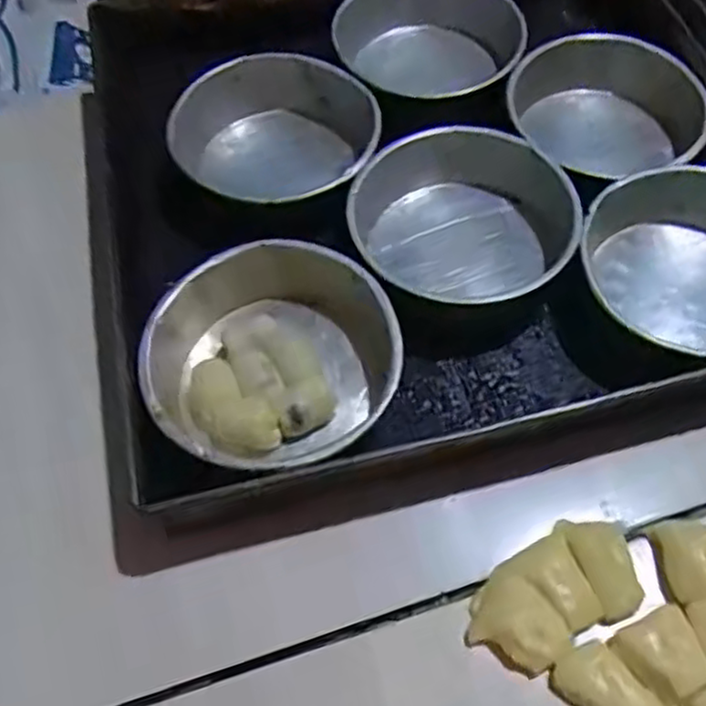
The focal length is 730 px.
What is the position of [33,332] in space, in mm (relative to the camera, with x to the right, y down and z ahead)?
(-744, -50, 1765)

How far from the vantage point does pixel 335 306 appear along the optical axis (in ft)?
1.734

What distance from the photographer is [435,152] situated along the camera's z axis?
550 mm

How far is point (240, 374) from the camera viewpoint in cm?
47.3

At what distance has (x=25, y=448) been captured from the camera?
1.812 meters

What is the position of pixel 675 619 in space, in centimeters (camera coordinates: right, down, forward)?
(17.5, 14.4, 38.9)

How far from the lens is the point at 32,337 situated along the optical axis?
1.759 m

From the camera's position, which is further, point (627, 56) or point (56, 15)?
point (56, 15)

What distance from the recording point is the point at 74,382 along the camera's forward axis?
1.797 metres

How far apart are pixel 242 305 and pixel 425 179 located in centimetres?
17.3

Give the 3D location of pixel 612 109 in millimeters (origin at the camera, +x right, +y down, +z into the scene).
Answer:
(222, -209, 608)

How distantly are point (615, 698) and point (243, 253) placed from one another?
1.126 feet

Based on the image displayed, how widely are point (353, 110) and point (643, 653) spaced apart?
1.604 feet

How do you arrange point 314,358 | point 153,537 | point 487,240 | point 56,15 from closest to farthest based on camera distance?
point 153,537 → point 314,358 → point 487,240 → point 56,15

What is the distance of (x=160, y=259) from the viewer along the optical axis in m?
0.488

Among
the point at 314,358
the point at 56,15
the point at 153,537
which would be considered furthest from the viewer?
the point at 56,15

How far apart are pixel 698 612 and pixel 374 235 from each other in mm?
329

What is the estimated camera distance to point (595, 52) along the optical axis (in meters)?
0.595

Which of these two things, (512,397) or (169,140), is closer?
(512,397)

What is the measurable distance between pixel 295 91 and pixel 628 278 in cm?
32.2

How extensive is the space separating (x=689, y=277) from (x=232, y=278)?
0.328 m

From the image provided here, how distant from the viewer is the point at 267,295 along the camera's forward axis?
1.725ft

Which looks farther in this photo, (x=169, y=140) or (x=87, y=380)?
(x=87, y=380)
